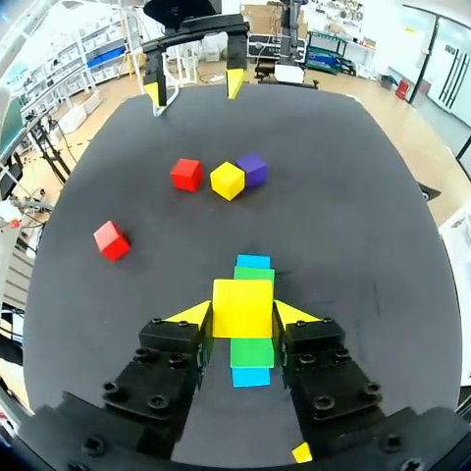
> If this image were a map with north pointing down, which of the small red cube @ x=113, y=245 or the green cube @ x=248, y=352 would lie further north?
the green cube
> Reading this photo right to left, which comes first, the small red cube @ x=113, y=245 or the yellow cube @ x=227, y=177?
the yellow cube
> Suppose the purple cube @ x=255, y=167 gets carried past the small red cube @ x=113, y=245 to its far side. Would it go right or left across the image?
left
> Which is nearer to bumping into the bottom border of the picture: the small red cube @ x=113, y=245 or the purple cube @ x=255, y=167?
the small red cube
